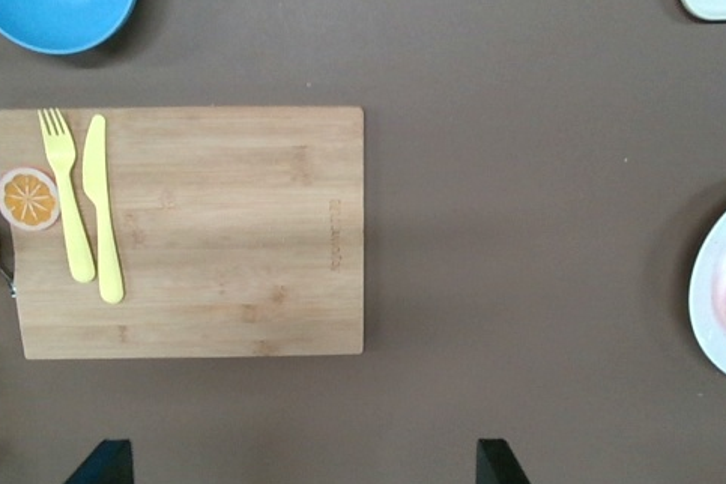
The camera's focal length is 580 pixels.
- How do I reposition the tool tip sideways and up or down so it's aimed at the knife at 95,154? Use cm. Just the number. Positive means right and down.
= [-21.1, -10.0]
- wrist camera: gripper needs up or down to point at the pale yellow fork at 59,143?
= up
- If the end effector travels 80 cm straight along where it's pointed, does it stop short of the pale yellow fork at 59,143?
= no
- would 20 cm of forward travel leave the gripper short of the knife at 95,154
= yes
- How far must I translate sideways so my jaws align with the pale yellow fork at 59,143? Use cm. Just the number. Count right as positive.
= -24.0
